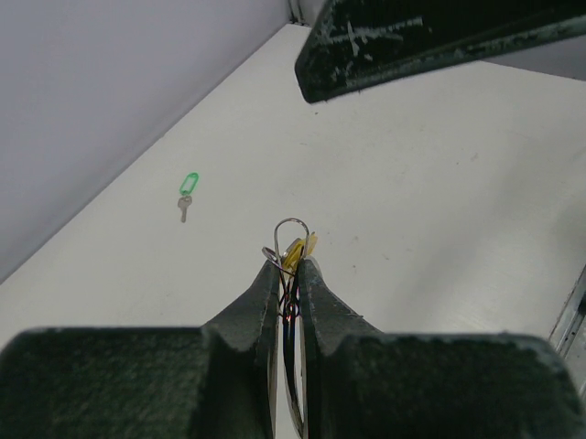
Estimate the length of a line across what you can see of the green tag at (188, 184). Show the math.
Actual span ≈ 4.8 cm
Endpoints: (183, 195), (195, 172)
Span in pixels = √((195 − 183)² + (195 − 172)²) = 26 px
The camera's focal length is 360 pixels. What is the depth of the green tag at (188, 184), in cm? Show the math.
Depth = focal length × actual span ÷ span in pixels = 360 × 4.8 ÷ 26 = 66.5 cm
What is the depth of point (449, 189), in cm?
48.7
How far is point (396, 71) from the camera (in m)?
0.097
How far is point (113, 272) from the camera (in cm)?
56.2
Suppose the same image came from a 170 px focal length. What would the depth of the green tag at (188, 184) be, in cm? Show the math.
Depth = focal length × actual span ÷ span in pixels = 170 × 4.8 ÷ 26 = 31.4 cm
